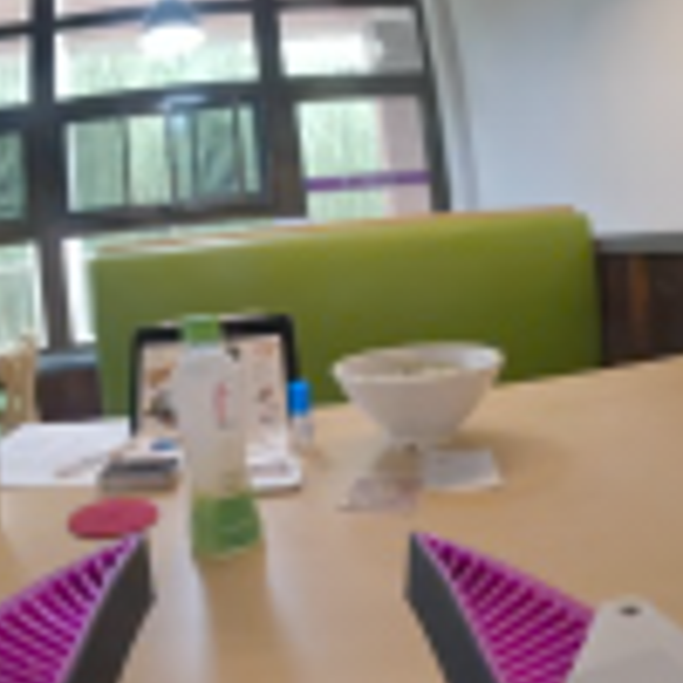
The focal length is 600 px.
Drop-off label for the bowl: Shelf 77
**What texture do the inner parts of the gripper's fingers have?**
They have a row of purple ribs with dark gaps between them.

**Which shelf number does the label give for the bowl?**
Shelf 77

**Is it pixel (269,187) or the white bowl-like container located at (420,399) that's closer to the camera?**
white bowl-like container located at (420,399)

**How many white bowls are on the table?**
One bowl

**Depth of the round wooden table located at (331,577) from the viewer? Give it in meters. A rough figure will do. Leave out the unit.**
0.4

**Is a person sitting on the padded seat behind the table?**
No, nobody is sitting on the seat.

